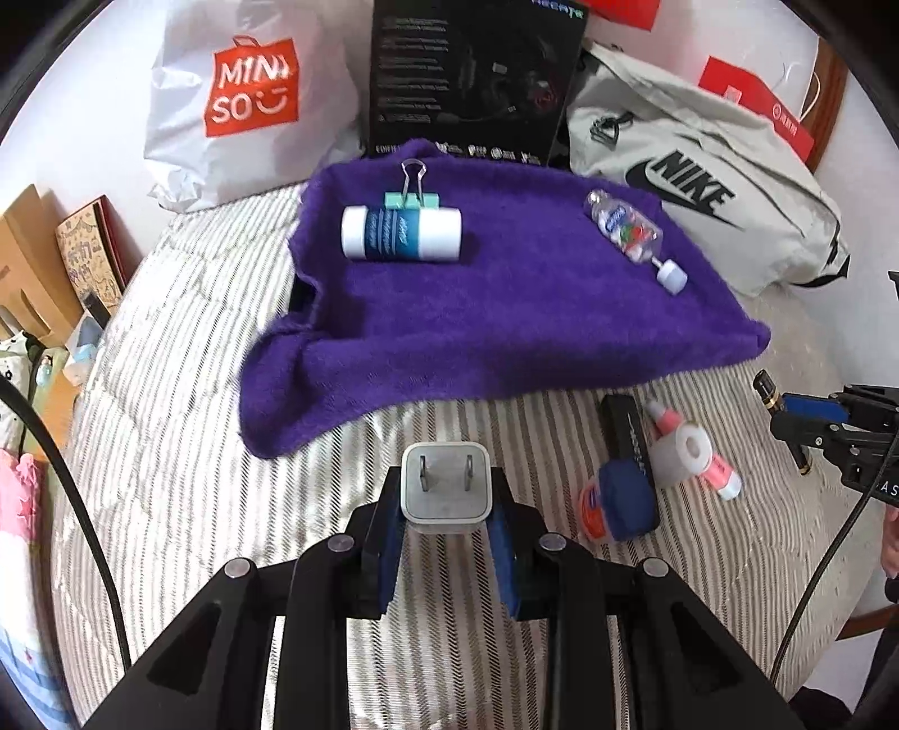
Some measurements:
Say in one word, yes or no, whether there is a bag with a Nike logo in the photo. Yes
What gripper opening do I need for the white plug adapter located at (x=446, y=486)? 2.6 centimetres
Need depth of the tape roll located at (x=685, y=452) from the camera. 14.2 centimetres
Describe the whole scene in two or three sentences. A black gripper with blue pads holds a white plug adapter above a striped, quilted fabric surface. A purple cloth lies beyond it with a white cylindrical container, a teal binder clip and a small clear bottle on top, while a few other small items sit on the striped fabric to the right. Behind them are a white Miniso bag, a black box and a pale Nike bag, and part of another gripper shows at the right edge.
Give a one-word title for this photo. Gripping
